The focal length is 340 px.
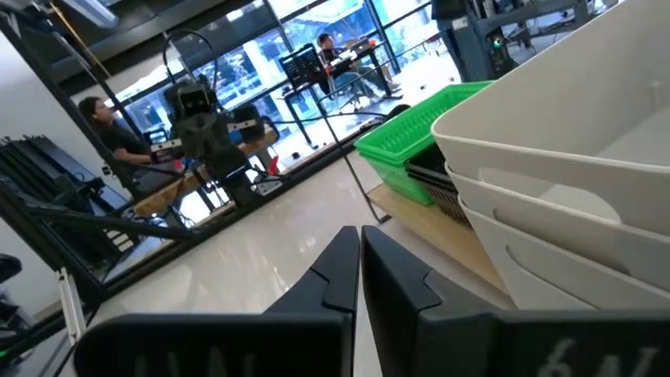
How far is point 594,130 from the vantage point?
23.1 centimetres

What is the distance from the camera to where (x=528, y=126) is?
209mm

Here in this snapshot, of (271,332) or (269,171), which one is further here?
(269,171)

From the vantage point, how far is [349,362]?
38mm

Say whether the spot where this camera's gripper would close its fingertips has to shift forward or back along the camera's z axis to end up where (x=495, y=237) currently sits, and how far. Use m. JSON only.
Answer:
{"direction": "forward", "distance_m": 0.074}

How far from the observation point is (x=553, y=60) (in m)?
0.208

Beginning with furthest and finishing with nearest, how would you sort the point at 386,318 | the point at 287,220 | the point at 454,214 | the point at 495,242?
the point at 287,220, the point at 454,214, the point at 495,242, the point at 386,318

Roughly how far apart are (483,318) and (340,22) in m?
3.623

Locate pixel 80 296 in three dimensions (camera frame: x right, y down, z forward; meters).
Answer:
(-0.517, 0.218, 0.687)

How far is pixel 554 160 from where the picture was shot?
4.66 inches

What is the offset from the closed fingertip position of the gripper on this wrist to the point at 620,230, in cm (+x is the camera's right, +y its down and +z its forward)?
(8.2, -0.5, 0.2)

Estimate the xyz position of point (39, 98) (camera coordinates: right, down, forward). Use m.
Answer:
(-2.058, -0.627, 2.361)

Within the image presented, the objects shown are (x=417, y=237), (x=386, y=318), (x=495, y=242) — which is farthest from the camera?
(x=417, y=237)

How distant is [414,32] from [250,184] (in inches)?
124.77

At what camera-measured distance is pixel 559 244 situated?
14.3cm

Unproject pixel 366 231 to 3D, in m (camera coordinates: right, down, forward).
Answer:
(0.009, 0.013, 0.101)

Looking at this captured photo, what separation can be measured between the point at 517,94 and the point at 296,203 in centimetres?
49.1

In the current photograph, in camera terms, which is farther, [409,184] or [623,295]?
[409,184]

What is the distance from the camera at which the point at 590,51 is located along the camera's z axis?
0.216 m

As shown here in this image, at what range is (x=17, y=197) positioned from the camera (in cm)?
65.6

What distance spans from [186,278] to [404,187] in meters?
0.415

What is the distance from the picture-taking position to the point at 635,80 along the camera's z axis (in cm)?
23.3

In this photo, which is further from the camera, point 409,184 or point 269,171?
point 269,171

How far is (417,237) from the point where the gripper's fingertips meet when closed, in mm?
297

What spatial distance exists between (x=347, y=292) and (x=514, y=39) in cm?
344.1

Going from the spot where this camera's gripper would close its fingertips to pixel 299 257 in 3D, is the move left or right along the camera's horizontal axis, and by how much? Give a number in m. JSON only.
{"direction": "left", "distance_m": 0.059}

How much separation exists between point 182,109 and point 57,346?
18.90 inches
